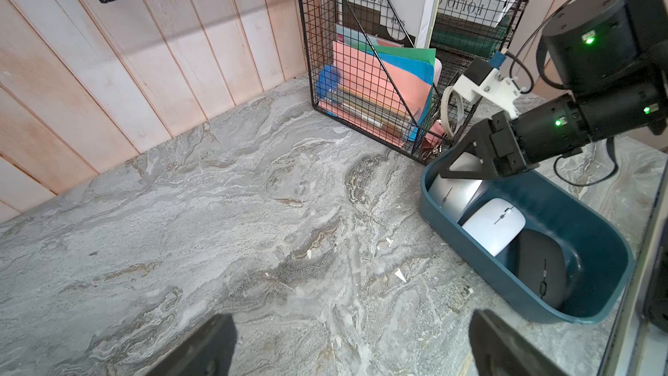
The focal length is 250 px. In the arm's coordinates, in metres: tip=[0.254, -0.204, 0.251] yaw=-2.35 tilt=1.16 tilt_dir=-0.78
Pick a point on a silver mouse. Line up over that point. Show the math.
Silver mouse: at (454, 193)
Where the gripper would land: (355, 371)
Error right in the image ≈ 0.150 m
Error up in the image ≈ 0.199 m
Image right, in the arm's axes = (cos(yaw), sin(yaw)) = (cos(-2.35), sin(-2.35)) = (-0.703, -0.711)
Image up, in the arm's axes = (-sin(yaw), cos(yaw)) = (0.711, -0.703)
Move = error right × image right + error up × image up = 0.150 × (-0.703, -0.711) + 0.199 × (0.711, -0.703) = (0.036, -0.247) m
New position = tip + move = (0.254, -0.204) + (0.036, -0.247) = (0.290, -0.451) m
Distance to move = √(0.036² + (-0.247)²) = 0.250 m
Lined up before moving (within 0.02 m)? 0.250 ≥ 0.02, so no
